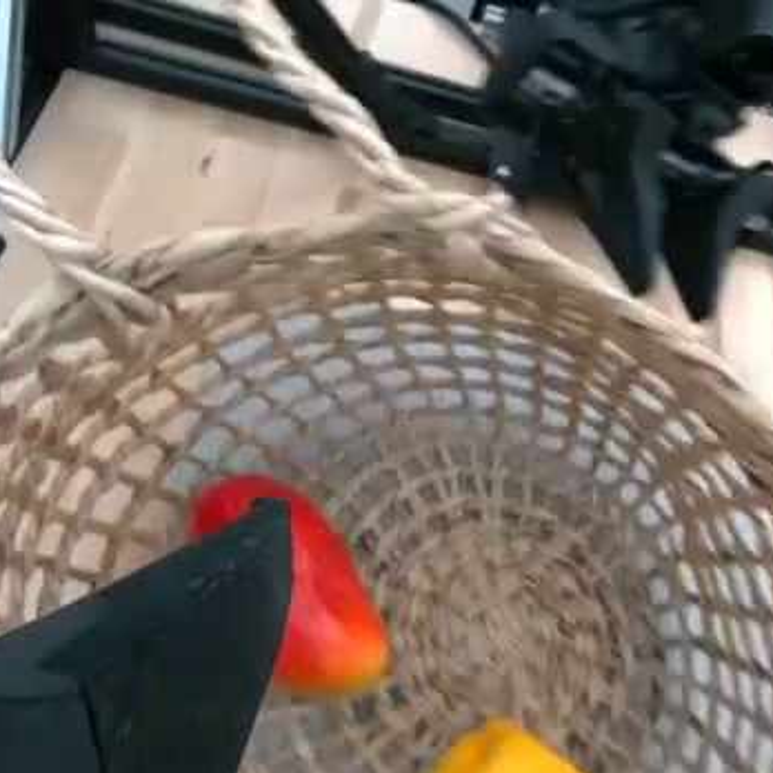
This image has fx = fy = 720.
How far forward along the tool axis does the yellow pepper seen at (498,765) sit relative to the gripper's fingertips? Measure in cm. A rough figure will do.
Around 13cm

